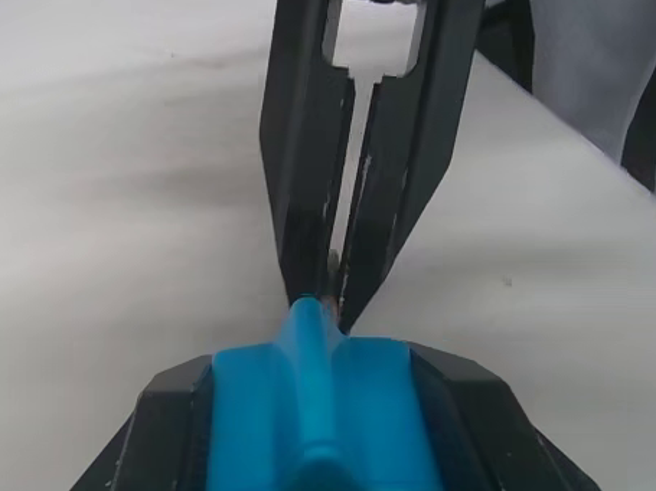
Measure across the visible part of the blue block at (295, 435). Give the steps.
True size ~ 3.0 cm
Opposite edges: (210, 456), (419, 405)
Size in pixels = sqrt((419 - 210)**2 + (456 - 405)**2) = 215 px
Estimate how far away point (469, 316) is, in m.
0.117
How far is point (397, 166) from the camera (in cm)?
9.7
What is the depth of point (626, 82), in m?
0.651
